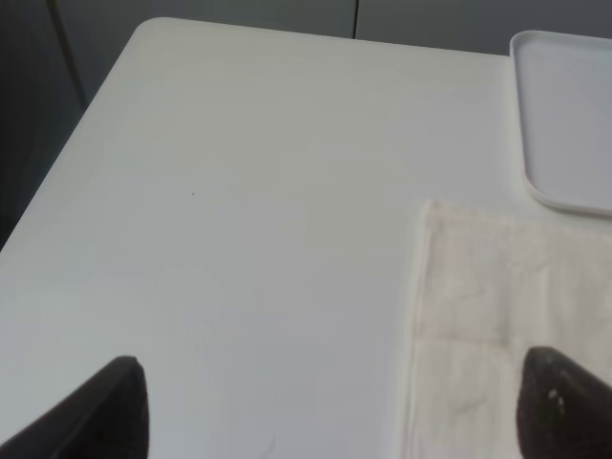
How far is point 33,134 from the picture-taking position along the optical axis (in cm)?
86.1

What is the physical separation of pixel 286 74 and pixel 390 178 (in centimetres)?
17.5

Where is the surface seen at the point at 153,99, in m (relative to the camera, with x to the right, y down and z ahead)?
(-0.147, -0.123, 0.567)

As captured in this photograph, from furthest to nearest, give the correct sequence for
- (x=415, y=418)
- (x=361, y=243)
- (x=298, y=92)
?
(x=298, y=92) > (x=361, y=243) > (x=415, y=418)

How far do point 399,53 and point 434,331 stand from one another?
349 millimetres

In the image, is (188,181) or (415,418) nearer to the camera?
(415,418)

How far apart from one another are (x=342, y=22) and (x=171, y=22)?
20.4 centimetres

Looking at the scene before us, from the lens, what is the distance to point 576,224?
0.498 meters

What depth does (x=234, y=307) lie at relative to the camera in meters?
0.422

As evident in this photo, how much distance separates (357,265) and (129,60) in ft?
1.100

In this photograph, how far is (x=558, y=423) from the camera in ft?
0.311

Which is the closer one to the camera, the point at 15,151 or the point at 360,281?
the point at 360,281

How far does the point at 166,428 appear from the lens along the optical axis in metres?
0.362

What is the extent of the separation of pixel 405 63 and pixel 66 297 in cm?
41.8

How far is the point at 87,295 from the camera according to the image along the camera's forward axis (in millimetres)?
421

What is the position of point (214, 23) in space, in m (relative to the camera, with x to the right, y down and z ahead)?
(-0.102, -0.230, 0.664)

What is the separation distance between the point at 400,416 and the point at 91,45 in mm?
628

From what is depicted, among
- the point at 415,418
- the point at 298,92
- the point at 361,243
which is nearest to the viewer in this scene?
the point at 415,418

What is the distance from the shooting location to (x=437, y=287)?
44.4cm

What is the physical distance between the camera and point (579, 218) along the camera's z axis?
1.647ft

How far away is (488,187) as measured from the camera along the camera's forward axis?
518 millimetres

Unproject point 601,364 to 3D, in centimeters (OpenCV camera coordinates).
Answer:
(20.8, 9.7, 41.2)
